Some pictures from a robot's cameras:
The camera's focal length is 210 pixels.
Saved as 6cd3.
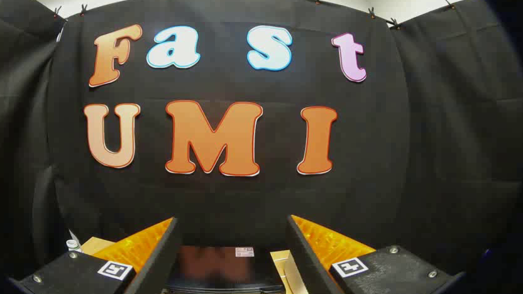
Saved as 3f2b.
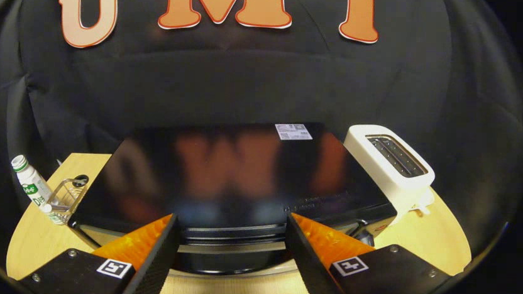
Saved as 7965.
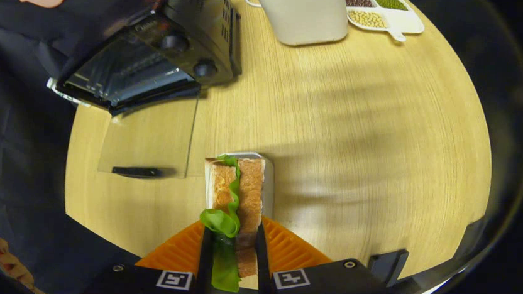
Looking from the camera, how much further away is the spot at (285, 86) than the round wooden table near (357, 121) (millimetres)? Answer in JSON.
{"result_mm": 45}

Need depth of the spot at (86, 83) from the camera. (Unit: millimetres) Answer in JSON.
{"result_mm": 294}

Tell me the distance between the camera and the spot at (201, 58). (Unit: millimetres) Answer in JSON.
{"result_mm": 236}

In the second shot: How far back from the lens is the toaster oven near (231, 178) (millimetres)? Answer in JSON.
{"result_mm": 197}

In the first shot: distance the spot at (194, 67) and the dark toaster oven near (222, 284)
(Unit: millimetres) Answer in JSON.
{"result_mm": 799}

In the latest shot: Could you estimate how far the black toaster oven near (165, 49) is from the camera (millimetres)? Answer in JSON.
{"result_mm": 192}

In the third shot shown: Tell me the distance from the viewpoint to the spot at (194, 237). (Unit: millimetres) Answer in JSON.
{"result_mm": 107}

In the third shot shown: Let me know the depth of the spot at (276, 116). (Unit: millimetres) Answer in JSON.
{"result_mm": 286}

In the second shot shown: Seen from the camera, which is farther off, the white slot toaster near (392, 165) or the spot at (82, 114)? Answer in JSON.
{"result": "spot at (82, 114)"}

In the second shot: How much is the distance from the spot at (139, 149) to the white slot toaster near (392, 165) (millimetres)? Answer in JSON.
{"result_mm": 368}

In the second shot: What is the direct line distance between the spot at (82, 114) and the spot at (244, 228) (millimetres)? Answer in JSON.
{"result_mm": 756}

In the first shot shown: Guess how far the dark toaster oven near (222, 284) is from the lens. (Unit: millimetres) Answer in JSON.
{"result_mm": 325}

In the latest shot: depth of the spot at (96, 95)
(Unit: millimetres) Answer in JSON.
{"result_mm": 325}

